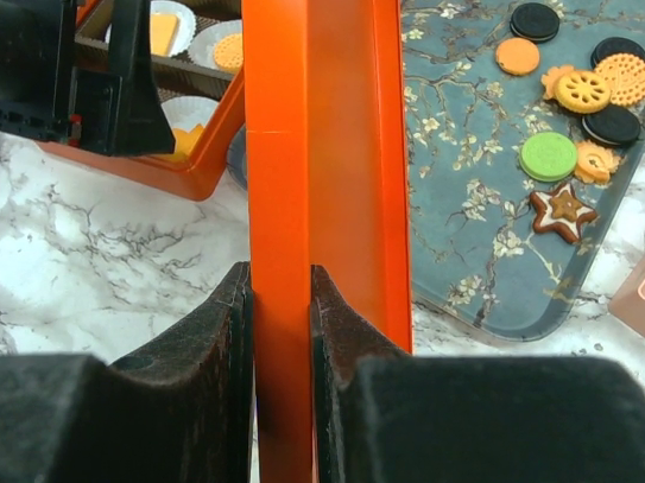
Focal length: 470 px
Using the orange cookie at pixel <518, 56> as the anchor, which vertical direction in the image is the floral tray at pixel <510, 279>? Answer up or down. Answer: down
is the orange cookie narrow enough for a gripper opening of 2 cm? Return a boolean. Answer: false
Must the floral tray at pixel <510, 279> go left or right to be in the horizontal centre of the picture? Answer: left
